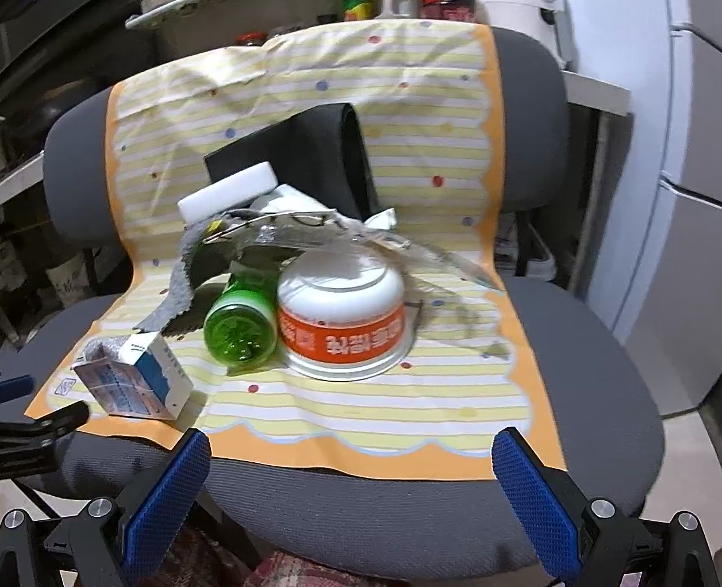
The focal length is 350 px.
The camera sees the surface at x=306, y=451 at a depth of 9.3 inches.
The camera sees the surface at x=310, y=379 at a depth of 12.0 inches.
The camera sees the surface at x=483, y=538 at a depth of 7.2 inches.
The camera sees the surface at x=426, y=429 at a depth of 10.1 inches.
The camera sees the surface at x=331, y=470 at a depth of 9.0 inches.
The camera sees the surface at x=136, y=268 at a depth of 20.9 inches.
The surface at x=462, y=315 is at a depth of 15.1 inches.
